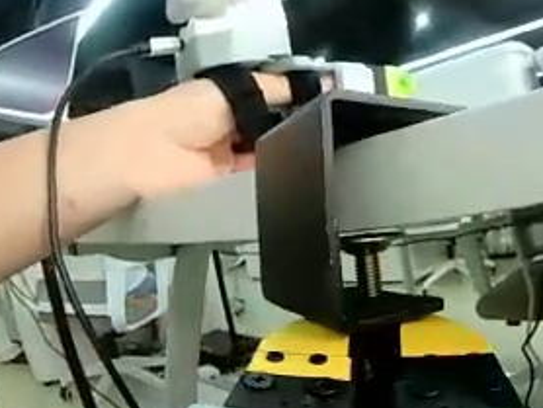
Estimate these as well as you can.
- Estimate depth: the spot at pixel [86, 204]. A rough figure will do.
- 20 cm
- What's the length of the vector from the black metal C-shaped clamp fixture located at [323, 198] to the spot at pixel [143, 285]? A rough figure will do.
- 164 cm
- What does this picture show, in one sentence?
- A person's arm with black straps around the hand reaches over a grey table that has a black metal clamp fixed to its edge, with a yellow and black part below.
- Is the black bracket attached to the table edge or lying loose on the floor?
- Attached to the table edge
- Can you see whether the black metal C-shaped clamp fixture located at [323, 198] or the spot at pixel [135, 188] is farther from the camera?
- the spot at pixel [135, 188]
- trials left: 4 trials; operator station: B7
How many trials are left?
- 4 trials
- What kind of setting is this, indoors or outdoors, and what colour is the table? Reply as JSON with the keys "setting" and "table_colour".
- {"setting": "indoors", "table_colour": "grey"}
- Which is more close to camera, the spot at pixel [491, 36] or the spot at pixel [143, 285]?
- the spot at pixel [143, 285]
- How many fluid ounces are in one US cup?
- 8 fluid ounces
